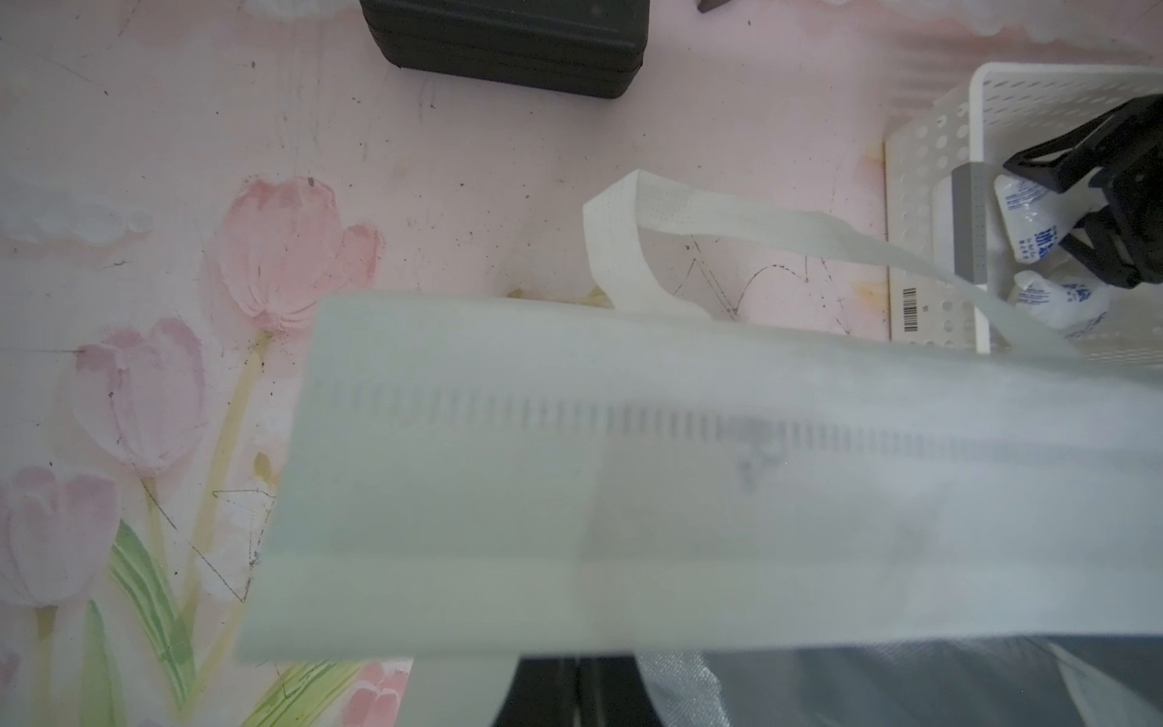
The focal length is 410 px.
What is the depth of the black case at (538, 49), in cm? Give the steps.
True size ≈ 18.2 cm
Edges: (381, 49), (644, 49)
Size in pixels = 644 − 381 = 263 px
Distance = focal length × true size ÷ size in pixels = 410 × 18.2 ÷ 263 = 28.4 cm
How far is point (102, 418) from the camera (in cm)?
28.4
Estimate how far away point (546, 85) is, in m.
0.312
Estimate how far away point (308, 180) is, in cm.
30.1
